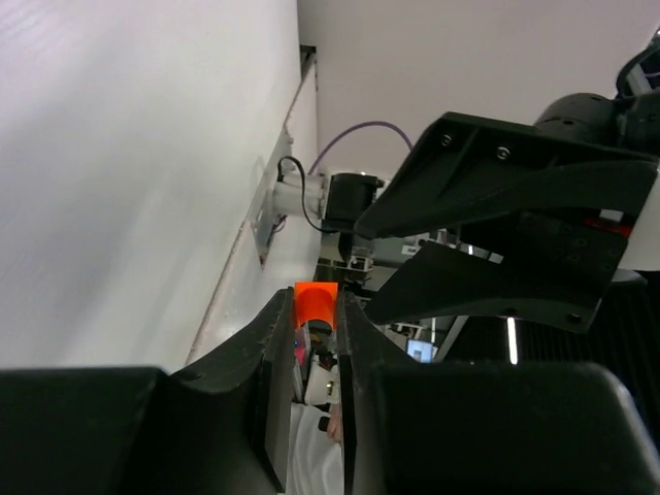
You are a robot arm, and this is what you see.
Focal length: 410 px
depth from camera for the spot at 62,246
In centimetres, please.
22.8 cm.
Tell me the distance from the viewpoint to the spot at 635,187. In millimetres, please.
165 mm.
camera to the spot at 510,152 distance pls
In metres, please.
0.192 m.
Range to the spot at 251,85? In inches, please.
18.9 in.
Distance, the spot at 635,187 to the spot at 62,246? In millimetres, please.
287 mm.
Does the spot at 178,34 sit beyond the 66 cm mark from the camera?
No.
